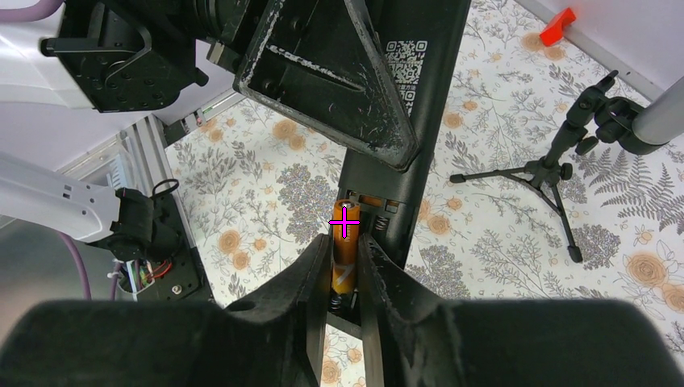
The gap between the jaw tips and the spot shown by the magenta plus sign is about 1.6cm.
